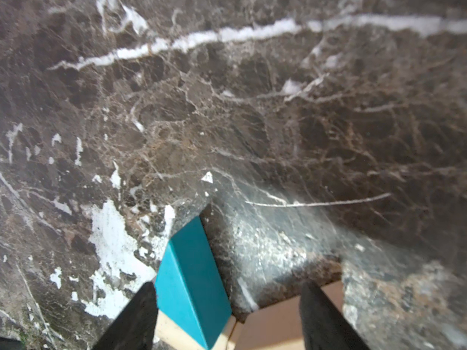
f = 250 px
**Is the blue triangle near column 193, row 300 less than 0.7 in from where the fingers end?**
No

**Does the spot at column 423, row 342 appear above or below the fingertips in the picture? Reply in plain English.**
In the picture, the spot at column 423, row 342 is below the fingertips.

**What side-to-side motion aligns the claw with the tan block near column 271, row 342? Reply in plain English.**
Roughly 0.8 in to the right.

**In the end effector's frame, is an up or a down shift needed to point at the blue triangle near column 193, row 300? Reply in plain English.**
It's down in the gripper's frame.

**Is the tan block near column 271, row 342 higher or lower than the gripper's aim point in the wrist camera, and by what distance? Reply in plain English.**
Approximately 1.3 in down.

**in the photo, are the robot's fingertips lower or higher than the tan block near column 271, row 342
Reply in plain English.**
In the photo, the robot's fingertips appear higher than the tan block near column 271, row 342.

